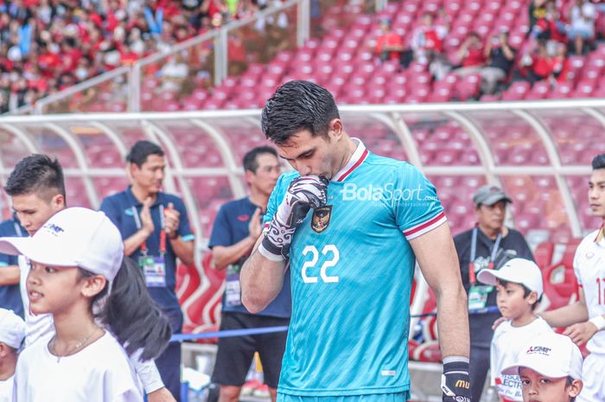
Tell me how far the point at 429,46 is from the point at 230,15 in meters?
9.04

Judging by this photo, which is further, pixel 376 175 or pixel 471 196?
pixel 471 196

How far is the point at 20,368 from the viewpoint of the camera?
6.85 metres

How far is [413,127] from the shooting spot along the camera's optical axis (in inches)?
737

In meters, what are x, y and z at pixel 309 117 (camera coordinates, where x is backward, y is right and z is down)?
(-7.19, 0.02, -0.28)

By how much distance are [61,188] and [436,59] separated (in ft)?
74.4

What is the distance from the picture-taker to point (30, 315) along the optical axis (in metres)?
10.5

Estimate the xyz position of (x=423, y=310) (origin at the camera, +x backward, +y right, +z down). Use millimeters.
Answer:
(-18594, 1036, 944)

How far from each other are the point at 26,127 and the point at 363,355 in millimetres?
15714

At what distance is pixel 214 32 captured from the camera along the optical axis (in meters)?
32.4

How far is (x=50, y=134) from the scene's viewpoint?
22.5 metres

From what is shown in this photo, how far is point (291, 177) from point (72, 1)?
40875mm

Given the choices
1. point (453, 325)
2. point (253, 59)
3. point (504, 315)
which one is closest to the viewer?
point (453, 325)

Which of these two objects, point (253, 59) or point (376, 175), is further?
point (253, 59)

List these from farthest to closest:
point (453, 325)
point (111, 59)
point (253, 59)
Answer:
point (111, 59) > point (253, 59) > point (453, 325)

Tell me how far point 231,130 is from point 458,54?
1229cm

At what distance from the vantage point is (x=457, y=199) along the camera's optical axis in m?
20.5

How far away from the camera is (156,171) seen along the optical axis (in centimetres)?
1427

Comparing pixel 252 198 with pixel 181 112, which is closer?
pixel 252 198

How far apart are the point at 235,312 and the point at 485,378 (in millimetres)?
1749

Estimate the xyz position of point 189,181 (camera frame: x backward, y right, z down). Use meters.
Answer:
(-22.06, -1.15, -0.20)

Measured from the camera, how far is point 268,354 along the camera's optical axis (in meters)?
14.0

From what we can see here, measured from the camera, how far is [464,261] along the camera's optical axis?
14.8 m
